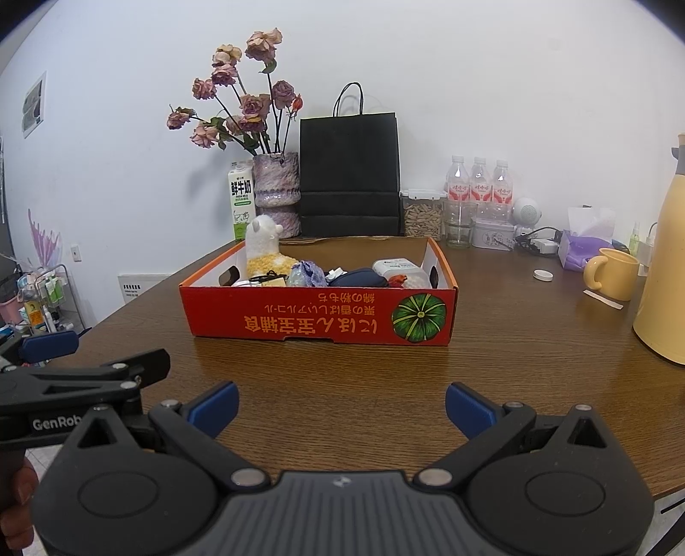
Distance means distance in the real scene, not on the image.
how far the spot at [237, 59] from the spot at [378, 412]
I'd say 82.8 cm.

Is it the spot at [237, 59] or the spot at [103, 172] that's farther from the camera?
That's the spot at [103, 172].

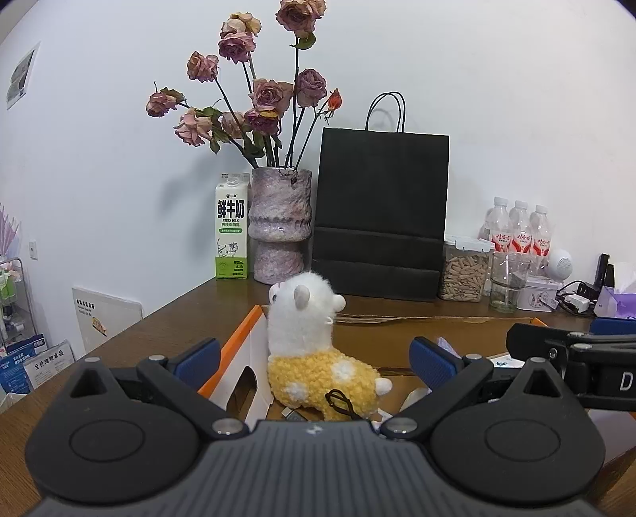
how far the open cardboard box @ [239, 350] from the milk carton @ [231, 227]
I'd say 43.9 cm.

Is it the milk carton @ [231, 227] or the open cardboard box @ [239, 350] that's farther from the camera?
That's the milk carton.

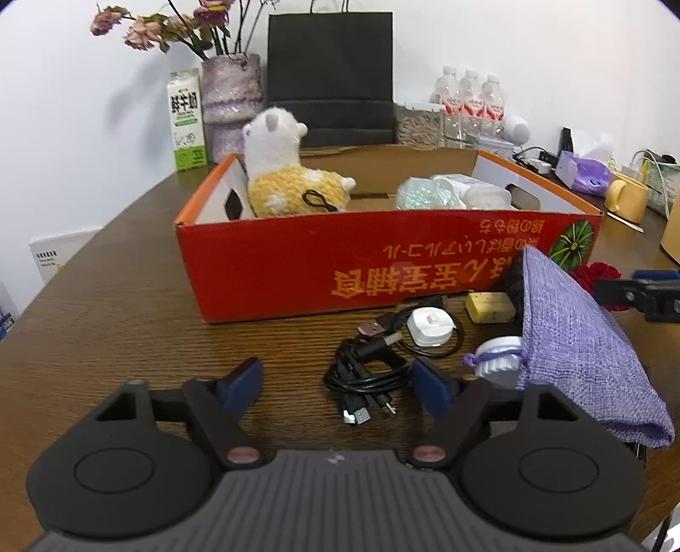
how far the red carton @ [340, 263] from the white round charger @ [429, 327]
I'd say 6.6 cm.

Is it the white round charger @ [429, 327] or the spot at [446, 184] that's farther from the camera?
That's the spot at [446, 184].

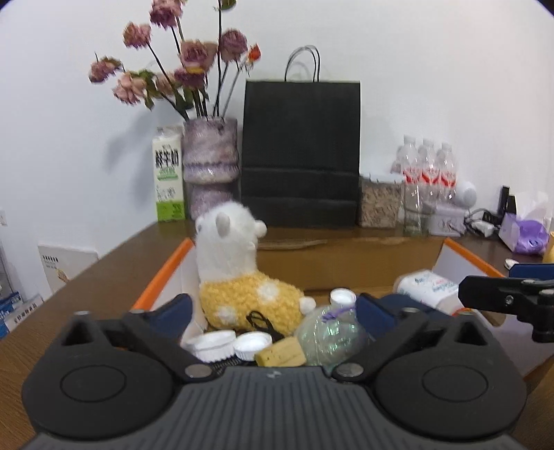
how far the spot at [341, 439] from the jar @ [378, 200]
I'd say 56.6 cm.

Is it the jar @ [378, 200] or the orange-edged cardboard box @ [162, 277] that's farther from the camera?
That's the jar.

